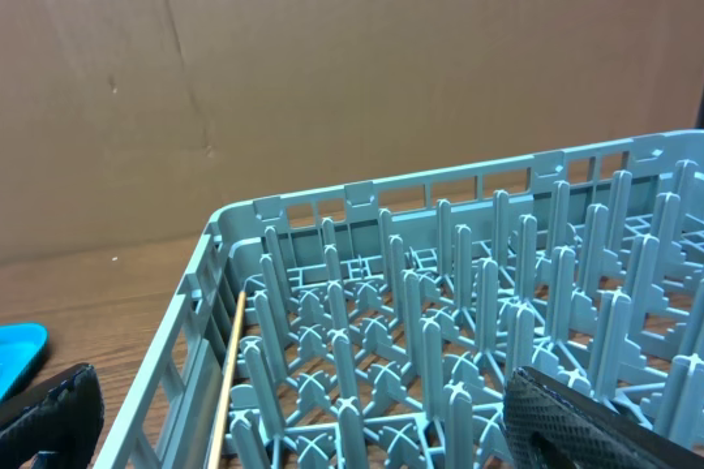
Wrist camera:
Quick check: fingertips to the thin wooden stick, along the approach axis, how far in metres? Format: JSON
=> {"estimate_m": 0.146}
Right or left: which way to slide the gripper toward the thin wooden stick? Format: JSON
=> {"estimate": "left"}
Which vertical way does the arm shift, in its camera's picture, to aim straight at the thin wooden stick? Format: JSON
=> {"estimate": "down"}
